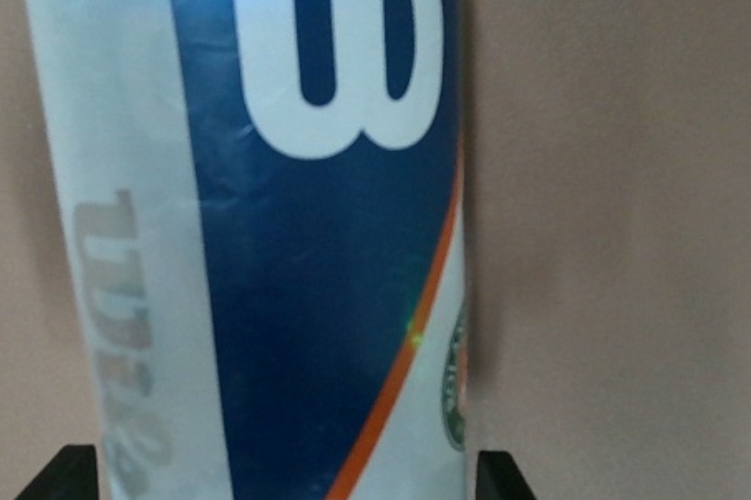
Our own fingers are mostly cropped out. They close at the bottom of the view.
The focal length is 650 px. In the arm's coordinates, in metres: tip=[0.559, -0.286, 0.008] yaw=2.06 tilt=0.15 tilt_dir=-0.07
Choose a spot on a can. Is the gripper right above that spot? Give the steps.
Can: pixel (244, 2)
Where the gripper would land: (295, 456)
Gap right in the image ~ 0.006 m, ignoring height (the point only appears left of the landing spot because of the viewpoint)
Gap up in the image ~ 0.110 m
Image right, in the arm's axes = (cos(yaw), sin(yaw)) = (cos(2.06), sin(2.06)) = (-0.470, 0.883)
Image up, in the arm's axes = (-sin(yaw), cos(yaw)) = (-0.883, -0.470)
Move = gap right * image right + gap up * image up = 0.006 * (-0.470, 0.883) + 0.110 * (-0.883, -0.470) = (-0.100, -0.046) m
New position = tip + move = (0.559, -0.286) + (-0.100, -0.046) = (0.459, -0.332) m
Length of the move = sqrt((-0.100)**2 + (-0.046)**2) = 0.110 m
Lined up (within 0.02 m)? 0.110 >= 0.02, so no
